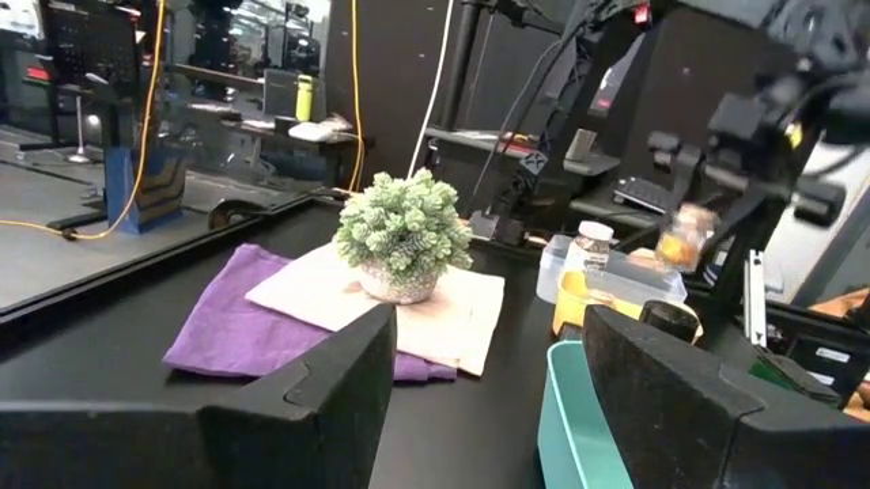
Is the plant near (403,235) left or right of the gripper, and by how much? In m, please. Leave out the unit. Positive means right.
-0.047
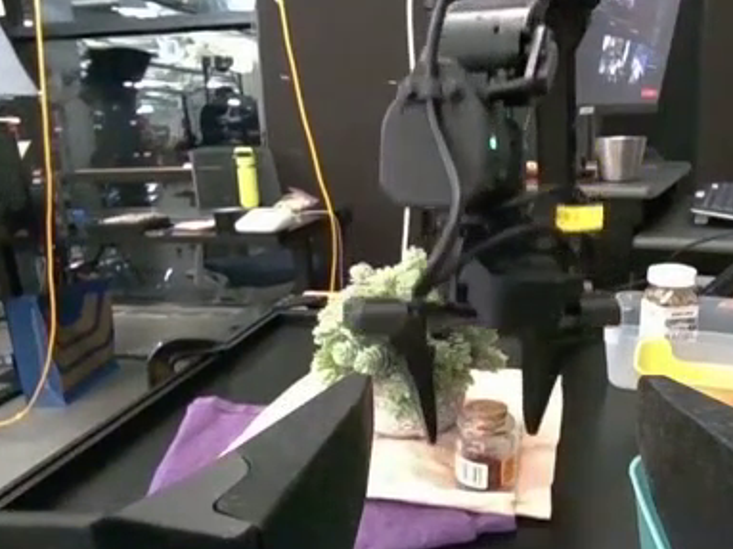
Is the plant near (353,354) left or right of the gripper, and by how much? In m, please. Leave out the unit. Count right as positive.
-0.068
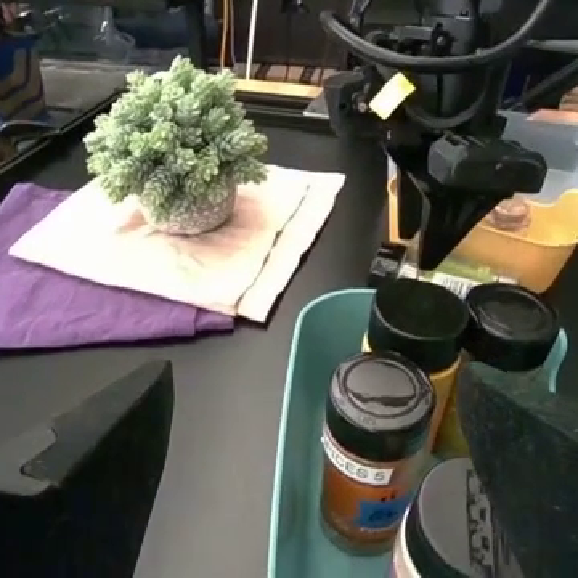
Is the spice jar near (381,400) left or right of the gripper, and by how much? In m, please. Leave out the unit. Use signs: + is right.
+0.041
